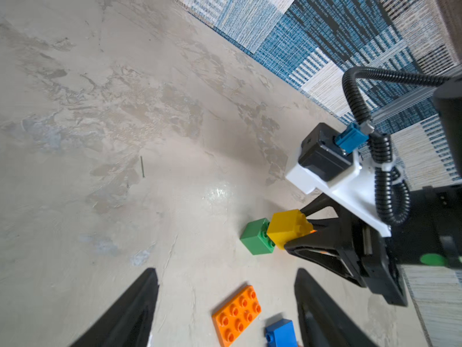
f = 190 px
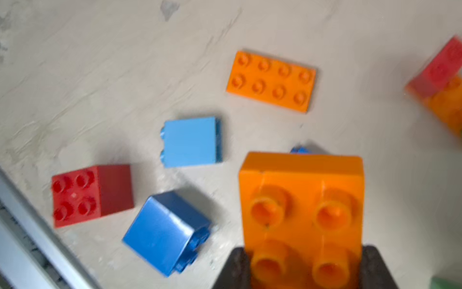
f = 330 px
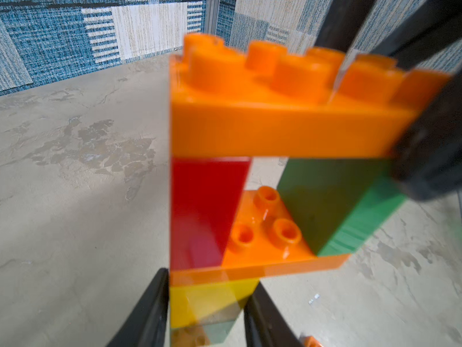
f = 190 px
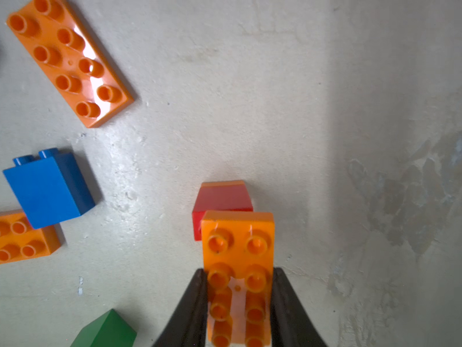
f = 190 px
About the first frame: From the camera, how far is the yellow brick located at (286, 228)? approximately 23.2cm
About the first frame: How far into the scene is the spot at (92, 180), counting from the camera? approximately 20.0cm
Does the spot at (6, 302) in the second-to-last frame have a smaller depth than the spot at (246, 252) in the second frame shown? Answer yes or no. no
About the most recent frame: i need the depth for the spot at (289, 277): approximately 17.2cm
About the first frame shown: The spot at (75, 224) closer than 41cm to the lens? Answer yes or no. yes
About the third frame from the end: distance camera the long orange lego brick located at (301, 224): approximately 9.0cm
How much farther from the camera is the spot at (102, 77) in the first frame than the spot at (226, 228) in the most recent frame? 16.0cm
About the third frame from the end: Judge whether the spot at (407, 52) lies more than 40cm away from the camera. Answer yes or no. no
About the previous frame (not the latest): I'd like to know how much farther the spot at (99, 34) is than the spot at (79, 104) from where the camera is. approximately 8.7cm
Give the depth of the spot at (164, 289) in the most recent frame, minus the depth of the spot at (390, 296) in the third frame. -6.9cm
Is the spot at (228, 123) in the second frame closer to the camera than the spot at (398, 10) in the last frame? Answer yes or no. no
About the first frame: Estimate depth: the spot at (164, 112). approximately 28.2cm
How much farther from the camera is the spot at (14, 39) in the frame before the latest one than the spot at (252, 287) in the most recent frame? 21.9cm
